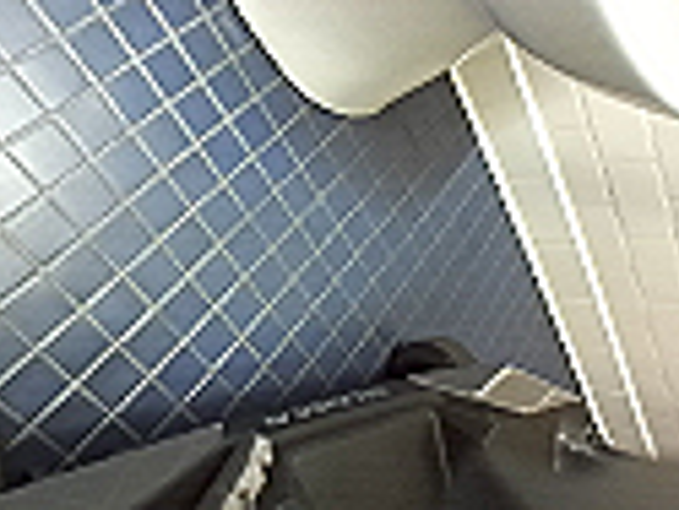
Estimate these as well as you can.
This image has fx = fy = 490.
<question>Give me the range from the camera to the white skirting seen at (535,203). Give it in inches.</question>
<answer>I'd say 36 inches.</answer>
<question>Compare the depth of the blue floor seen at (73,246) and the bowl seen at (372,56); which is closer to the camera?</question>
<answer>It's the blue floor.</answer>
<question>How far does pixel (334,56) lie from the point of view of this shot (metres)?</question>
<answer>The camera is 0.58 metres from pixel (334,56).</answer>
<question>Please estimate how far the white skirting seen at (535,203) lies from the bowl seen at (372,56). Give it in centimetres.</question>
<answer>Around 51 centimetres.</answer>
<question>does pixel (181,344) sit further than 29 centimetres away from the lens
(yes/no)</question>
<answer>Yes</answer>
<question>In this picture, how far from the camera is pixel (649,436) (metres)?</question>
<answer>Somewhere near 1.17 metres.</answer>
